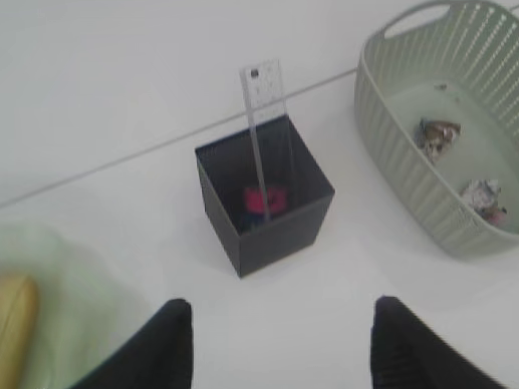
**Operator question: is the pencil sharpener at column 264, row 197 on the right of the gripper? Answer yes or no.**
No.

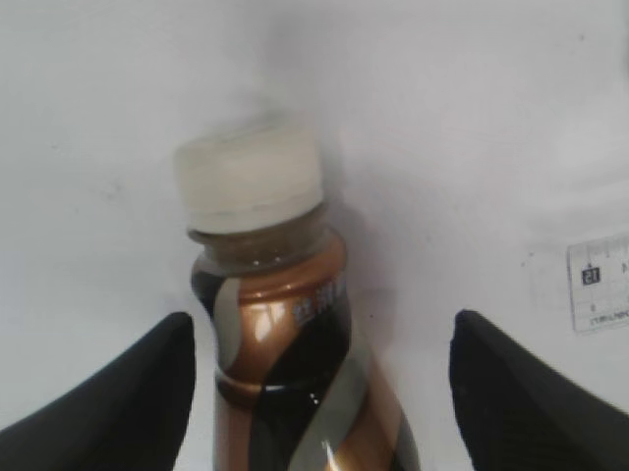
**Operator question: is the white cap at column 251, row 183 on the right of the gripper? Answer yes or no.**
No.

